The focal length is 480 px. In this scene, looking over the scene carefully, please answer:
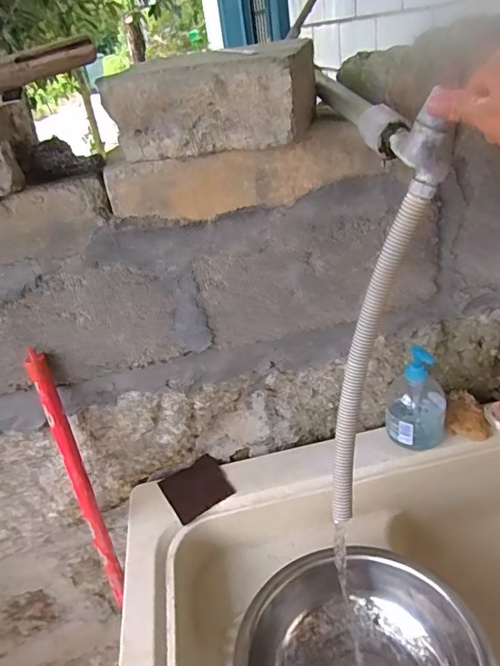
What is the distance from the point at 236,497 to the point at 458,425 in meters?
0.353

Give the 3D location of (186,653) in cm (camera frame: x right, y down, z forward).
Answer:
(-7.5, 37.9, 56.3)

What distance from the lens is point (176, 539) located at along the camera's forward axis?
0.665m

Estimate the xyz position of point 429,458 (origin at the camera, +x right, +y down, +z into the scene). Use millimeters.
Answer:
(268, 188, 713)

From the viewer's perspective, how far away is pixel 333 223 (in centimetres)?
57.8

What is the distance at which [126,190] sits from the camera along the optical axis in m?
0.517

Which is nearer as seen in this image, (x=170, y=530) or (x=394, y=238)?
(x=394, y=238)

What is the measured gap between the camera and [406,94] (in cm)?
51.8

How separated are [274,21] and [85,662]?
2109 mm

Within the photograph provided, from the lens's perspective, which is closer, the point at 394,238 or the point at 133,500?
the point at 394,238

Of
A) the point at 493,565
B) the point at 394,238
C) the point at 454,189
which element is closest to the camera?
the point at 394,238

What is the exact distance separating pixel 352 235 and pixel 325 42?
1.085m

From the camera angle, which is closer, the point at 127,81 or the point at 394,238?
the point at 394,238

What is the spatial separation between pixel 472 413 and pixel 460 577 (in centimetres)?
24.5

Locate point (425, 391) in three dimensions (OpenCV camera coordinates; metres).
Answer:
(0.263, 0.088, 0.716)

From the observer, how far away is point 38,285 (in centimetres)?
54.2

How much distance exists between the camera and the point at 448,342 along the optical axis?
2.396ft

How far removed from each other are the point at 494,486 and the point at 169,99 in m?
0.715

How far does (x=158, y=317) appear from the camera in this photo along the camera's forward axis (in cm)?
59.3

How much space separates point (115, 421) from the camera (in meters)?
0.671

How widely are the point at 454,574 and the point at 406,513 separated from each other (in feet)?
0.357

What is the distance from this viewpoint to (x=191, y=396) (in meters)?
0.677

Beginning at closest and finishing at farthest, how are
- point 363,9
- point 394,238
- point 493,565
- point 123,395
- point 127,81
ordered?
point 394,238
point 127,81
point 123,395
point 493,565
point 363,9
